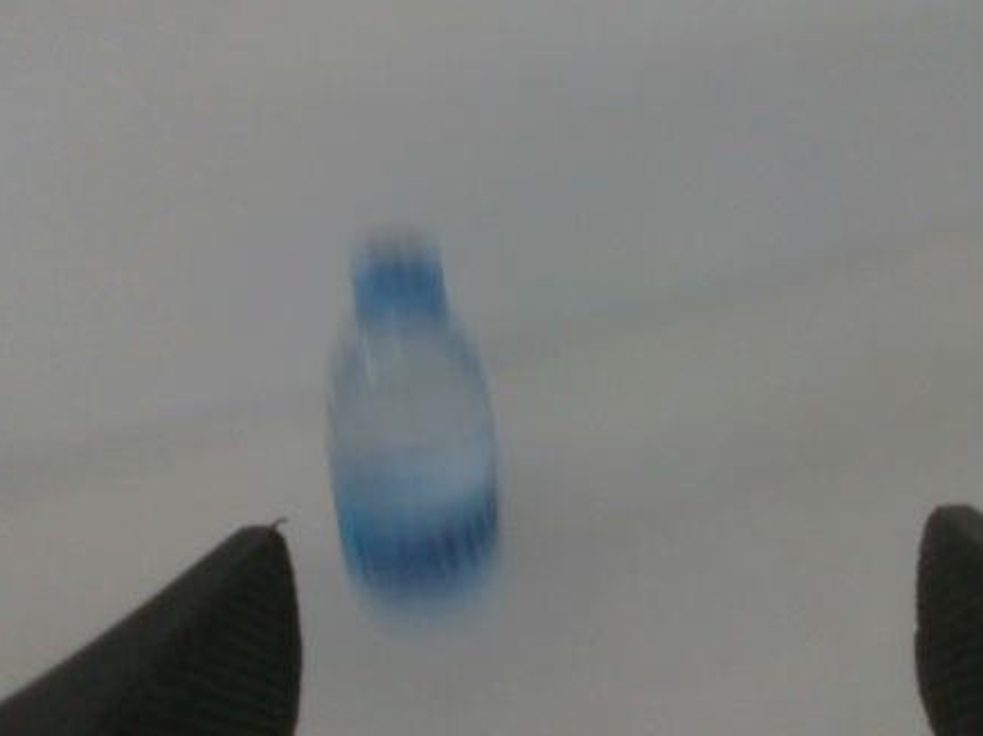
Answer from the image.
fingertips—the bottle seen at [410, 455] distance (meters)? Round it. 0.26 meters
